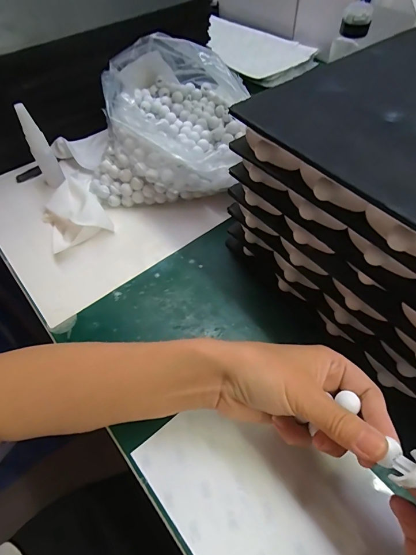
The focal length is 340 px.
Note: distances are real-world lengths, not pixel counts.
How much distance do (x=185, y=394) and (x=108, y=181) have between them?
302 millimetres

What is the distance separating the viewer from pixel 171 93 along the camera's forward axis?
509 millimetres

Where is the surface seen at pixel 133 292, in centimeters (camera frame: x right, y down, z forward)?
(-8.0, 1.6, 36.6)

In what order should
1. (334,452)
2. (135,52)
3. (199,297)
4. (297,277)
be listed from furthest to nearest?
1. (135,52)
2. (199,297)
3. (297,277)
4. (334,452)

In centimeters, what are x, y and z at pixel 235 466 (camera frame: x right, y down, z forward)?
(2.1, 14.7, 26.4)

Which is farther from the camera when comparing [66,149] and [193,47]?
[66,149]

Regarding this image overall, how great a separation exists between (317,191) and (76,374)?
0.22 metres

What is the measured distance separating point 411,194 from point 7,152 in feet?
1.54

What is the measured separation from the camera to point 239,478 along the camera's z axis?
259 mm

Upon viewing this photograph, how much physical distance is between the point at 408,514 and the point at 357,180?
21.0 centimetres

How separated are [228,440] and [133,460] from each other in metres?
0.08

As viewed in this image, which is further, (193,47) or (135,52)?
(135,52)

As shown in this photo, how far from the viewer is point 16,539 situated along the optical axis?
1.234 ft

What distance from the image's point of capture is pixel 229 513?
0.25 m

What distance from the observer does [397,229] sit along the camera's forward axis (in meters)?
0.21

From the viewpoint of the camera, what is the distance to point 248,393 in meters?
0.22

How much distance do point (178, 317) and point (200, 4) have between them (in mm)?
502

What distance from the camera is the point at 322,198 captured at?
9.39 inches

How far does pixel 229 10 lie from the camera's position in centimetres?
84.3

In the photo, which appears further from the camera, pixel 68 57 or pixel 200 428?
pixel 68 57

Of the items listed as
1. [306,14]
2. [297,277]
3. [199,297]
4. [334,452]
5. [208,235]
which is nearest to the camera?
[334,452]

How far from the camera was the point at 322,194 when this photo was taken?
237 millimetres

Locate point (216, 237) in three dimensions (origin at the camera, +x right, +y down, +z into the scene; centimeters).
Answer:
(1.1, -4.8, 41.6)
